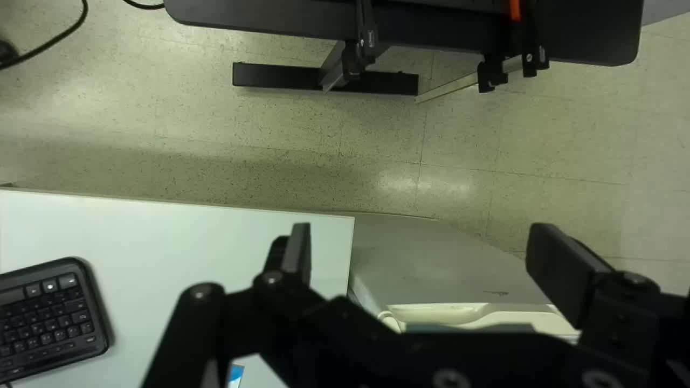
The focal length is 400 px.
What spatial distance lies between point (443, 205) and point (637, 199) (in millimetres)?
967

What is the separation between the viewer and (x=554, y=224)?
1.80 meters

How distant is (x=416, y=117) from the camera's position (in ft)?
5.38

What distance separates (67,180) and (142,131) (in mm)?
322

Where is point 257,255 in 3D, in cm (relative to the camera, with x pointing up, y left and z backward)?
(-10.6, 15.7, -69.9)

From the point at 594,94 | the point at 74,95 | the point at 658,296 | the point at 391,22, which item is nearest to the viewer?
the point at 658,296

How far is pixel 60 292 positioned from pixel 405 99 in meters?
1.33

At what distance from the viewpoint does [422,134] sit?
1.65 metres

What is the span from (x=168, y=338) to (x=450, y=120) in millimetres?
1682

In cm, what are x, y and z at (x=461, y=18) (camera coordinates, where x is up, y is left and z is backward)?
(24.1, -15.5, -53.4)

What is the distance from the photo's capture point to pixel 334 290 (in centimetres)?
74.0

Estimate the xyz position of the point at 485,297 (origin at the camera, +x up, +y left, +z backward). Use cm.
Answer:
(-17.8, -24.4, -69.4)

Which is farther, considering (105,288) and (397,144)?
(397,144)

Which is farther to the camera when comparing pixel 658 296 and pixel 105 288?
pixel 105 288

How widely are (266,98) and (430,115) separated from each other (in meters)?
0.67

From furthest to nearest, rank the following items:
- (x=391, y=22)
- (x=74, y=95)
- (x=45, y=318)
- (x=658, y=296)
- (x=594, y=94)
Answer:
(x=594, y=94), (x=74, y=95), (x=45, y=318), (x=391, y=22), (x=658, y=296)

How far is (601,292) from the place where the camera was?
0.11 m

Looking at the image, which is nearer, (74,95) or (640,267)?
(74,95)

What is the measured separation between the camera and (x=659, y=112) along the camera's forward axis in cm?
183.1

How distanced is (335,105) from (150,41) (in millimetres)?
718

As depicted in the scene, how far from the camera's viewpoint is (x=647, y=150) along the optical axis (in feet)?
6.04

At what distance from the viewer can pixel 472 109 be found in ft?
5.50

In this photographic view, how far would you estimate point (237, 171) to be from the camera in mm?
1543
